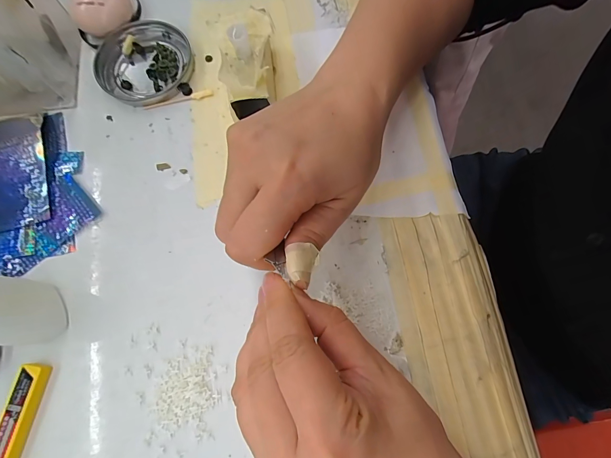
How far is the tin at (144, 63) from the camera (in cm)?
26.6
